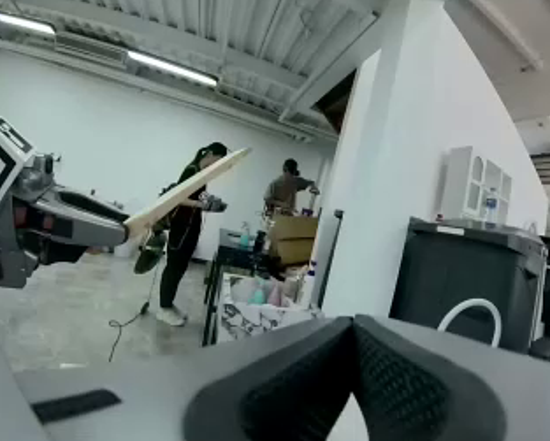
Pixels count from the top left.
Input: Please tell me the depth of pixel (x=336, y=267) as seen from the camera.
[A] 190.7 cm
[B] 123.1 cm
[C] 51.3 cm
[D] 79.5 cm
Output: B
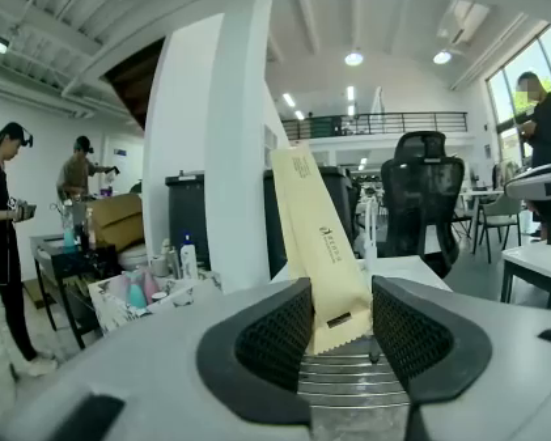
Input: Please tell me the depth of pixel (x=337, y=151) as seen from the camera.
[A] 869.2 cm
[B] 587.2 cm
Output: B
